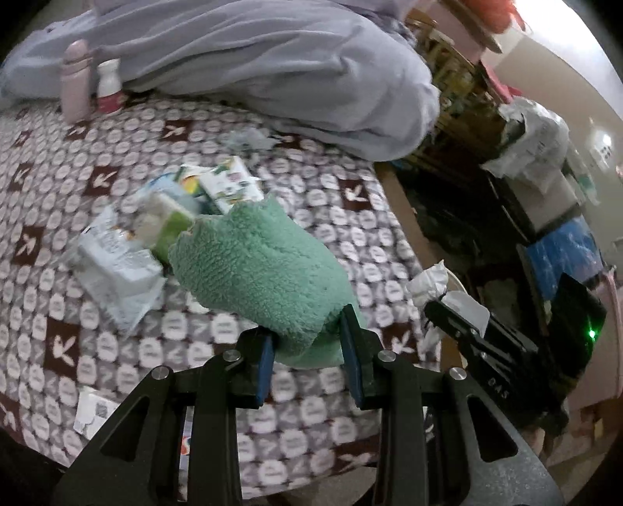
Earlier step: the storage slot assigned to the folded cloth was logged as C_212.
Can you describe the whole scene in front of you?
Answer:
My gripper is holding a fuzzy green cloth above a bed with a brown and grey patterned cover. Some plastic packets lie on the bed, with two bottles and a bunched-up greyish cover toward the back. To the right is a cluttered area with bags, a bin and another black gripper-like device showing a green light.
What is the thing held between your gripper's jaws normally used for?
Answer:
It looks like a soft towel or cloth, which is normally used for drying or wiping things.
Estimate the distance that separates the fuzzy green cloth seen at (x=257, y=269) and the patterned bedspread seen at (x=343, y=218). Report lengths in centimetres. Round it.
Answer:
24
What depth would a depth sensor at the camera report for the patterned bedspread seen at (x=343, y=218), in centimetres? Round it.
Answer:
32
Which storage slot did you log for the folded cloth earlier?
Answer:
The storage slot logged for the folded cloth was C_212.
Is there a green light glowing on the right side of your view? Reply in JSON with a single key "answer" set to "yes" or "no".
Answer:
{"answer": "yes"}
